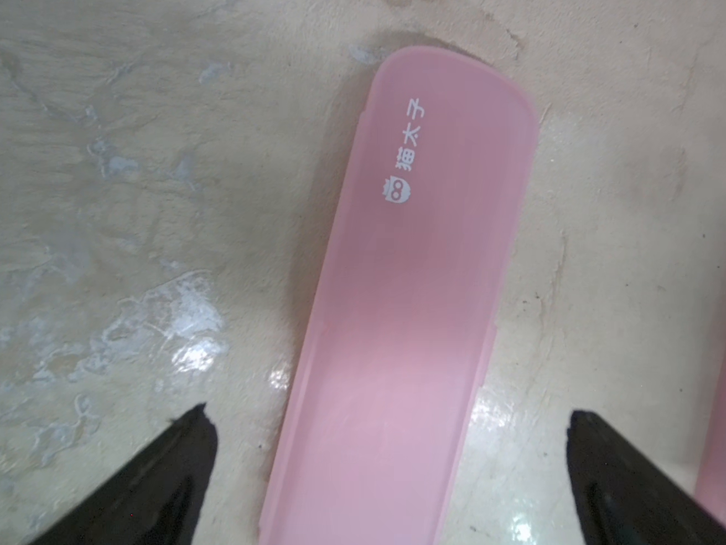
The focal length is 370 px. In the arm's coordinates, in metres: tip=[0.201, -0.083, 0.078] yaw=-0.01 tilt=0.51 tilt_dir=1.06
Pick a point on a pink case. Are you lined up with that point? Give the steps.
Pink case: at (398, 337)
Going straight down, the gripper lands at: (365, 357)
Gap right in the image ~ 0.012 m
Gap up in the image ~ 0.006 m
Image right, in the arm's axes = (cos(yaw), sin(yaw)) = (cos(-0.01), sin(-0.01)) = (1.000, -0.010)
Image up, in the arm's axes = (-sin(yaw), cos(yaw)) = (0.010, 1.000)
Move = gap right * image right + gap up * image up = 0.012 * (1.000, -0.010) + 0.006 * (0.010, 1.000) = (0.012, 0.006) m
Target = tip + move = (0.201, -0.083) + (0.012, 0.006) = (0.213, -0.077) m
Length of the move = sqrt(0.012**2 + 0.006**2) = 0.013 m
Lined up (within 0.02 m)? 0.013 < 0.02, so yes
